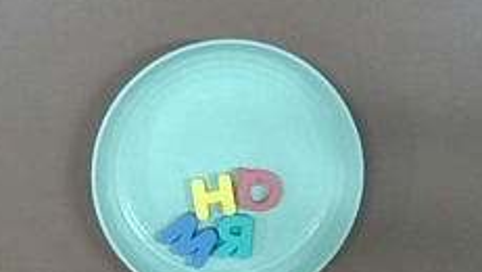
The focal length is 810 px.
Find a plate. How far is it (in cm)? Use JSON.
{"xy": [230, 120], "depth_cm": 60.8}
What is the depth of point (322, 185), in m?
0.62
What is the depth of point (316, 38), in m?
0.61
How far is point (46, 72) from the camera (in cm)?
59.8
